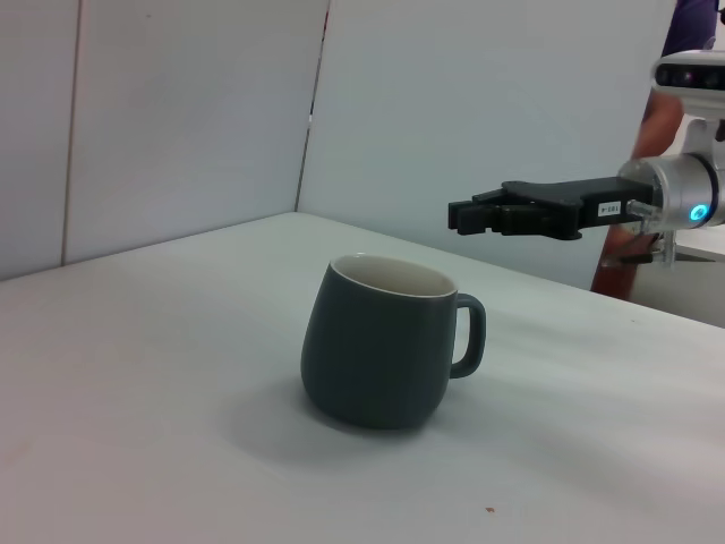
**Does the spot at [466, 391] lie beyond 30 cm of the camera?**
yep

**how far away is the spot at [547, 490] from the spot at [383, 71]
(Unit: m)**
0.609

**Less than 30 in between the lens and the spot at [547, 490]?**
yep

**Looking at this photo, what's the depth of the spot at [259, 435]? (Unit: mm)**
379

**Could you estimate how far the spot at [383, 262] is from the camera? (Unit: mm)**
453

